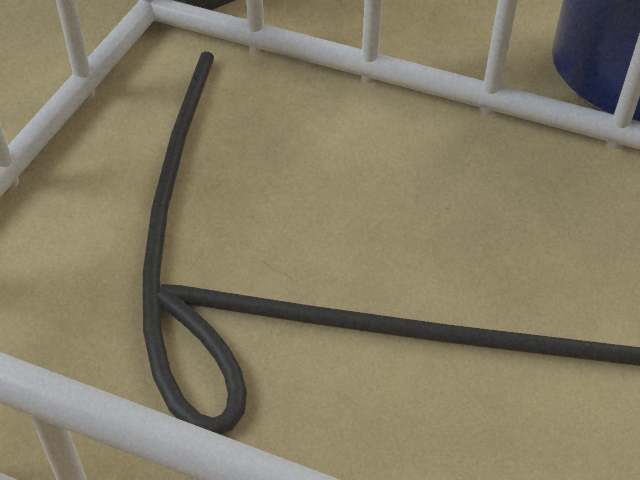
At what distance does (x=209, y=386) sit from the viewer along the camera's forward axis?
0.917 feet

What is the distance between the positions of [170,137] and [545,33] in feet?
0.520

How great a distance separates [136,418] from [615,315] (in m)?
0.169

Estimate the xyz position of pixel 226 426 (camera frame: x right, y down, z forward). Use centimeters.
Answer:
(-2.6, 5.1, 26.6)

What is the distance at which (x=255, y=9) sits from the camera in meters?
0.365

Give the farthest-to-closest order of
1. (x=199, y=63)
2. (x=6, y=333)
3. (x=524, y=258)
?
(x=199, y=63) → (x=524, y=258) → (x=6, y=333)

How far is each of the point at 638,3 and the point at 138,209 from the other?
0.178 m

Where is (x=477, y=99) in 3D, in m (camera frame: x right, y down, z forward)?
(0.057, -0.051, 0.353)

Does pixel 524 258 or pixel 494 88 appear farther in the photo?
pixel 494 88

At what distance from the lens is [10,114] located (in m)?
0.356

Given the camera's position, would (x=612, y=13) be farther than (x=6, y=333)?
Yes

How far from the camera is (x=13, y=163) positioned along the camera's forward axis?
0.325 meters

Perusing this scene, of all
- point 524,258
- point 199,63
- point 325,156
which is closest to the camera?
point 524,258

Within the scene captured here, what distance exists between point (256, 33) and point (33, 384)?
214 mm

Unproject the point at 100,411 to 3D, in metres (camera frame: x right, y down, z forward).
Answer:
(-0.042, 0.033, 0.187)

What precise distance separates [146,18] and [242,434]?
186 millimetres

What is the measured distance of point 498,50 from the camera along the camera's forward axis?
336mm

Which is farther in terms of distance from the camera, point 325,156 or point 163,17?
point 163,17

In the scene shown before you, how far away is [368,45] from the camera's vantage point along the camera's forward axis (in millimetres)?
356

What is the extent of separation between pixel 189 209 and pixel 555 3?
185mm

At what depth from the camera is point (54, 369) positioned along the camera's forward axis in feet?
0.928

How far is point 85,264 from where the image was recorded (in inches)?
12.16

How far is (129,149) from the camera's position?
0.344 meters
